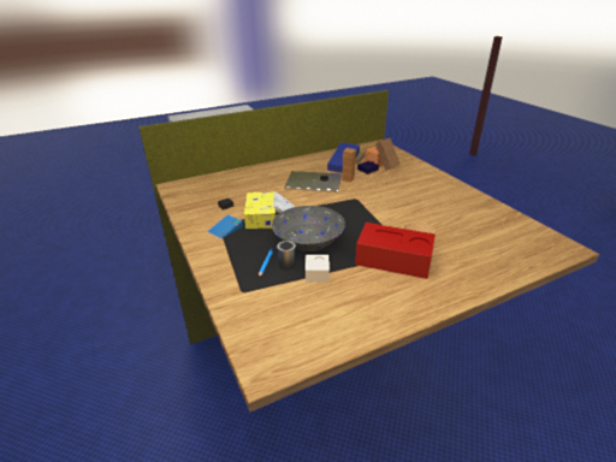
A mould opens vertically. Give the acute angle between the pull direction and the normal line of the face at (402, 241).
3 degrees.
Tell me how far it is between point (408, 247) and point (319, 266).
9 inches.
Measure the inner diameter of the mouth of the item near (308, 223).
8 inches.
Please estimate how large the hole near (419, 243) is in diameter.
2 inches.
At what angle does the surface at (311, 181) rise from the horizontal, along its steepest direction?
0 degrees.
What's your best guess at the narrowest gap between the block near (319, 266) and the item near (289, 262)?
1 inch.
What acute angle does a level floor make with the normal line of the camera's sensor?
32 degrees.
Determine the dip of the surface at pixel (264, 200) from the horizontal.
0 degrees.
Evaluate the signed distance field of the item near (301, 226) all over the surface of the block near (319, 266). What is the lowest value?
1 inch.
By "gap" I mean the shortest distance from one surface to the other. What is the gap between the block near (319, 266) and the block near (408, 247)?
3 inches.
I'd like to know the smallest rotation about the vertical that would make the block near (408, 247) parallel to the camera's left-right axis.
19 degrees.
